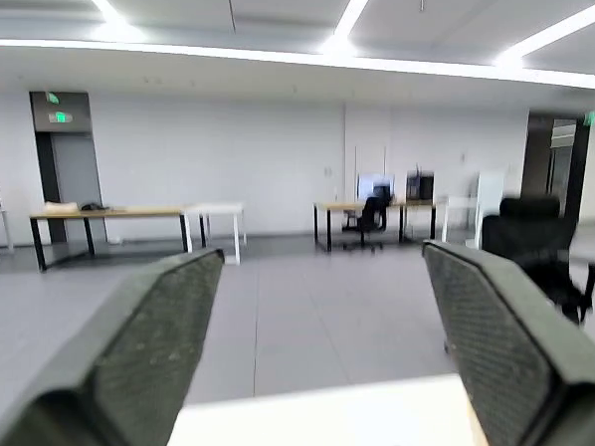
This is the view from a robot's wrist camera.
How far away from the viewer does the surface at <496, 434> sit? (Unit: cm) About 5.8 centimeters
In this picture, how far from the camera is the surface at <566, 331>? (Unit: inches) About 2.0 inches
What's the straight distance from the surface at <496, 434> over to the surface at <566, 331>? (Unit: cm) About 2.5 centimeters
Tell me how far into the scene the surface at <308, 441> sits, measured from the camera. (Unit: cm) About 33.5 centimeters
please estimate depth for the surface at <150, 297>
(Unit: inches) About 2.4 inches
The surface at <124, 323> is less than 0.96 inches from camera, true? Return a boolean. False
